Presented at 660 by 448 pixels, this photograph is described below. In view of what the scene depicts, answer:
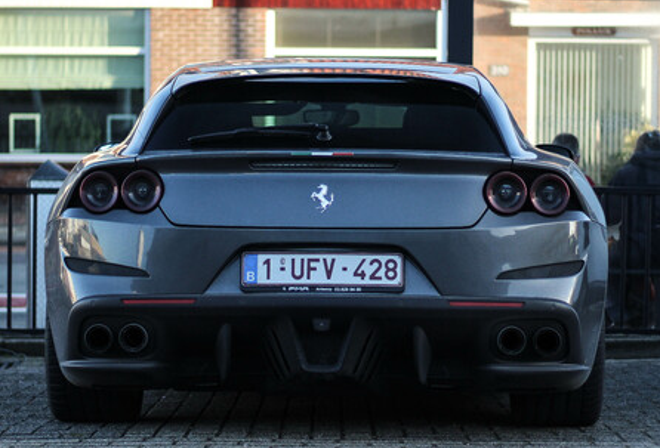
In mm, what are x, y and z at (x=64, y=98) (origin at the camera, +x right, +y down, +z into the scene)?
(-4321, -2046, 26631)

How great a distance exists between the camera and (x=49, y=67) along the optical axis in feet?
87.6

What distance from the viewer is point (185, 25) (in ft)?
85.7

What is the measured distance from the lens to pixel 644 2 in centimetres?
1135

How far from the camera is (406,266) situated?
6.05 m

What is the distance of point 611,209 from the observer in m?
9.64

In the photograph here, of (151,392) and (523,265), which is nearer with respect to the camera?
(523,265)

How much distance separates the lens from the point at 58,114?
26613 millimetres

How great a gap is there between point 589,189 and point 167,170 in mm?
1697

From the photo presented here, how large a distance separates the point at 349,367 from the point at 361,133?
98 cm

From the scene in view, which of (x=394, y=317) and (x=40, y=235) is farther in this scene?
(x=40, y=235)

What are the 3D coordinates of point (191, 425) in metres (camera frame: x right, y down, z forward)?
(-0.58, 0.84, 6.81)

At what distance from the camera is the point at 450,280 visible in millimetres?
6023

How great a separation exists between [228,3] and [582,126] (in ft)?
49.6

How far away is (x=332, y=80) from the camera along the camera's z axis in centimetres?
664

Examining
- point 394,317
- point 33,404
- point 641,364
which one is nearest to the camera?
point 394,317

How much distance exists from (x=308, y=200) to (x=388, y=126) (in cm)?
63

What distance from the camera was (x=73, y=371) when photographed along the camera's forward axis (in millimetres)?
6271

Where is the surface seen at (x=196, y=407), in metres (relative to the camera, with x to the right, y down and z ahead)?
(-0.61, 0.83, 7.40)

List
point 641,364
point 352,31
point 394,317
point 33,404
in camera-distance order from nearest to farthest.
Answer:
point 394,317
point 33,404
point 641,364
point 352,31

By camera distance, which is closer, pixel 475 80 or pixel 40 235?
pixel 475 80

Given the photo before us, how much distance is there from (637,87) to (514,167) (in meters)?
5.74

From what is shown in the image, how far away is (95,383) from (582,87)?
6509 mm
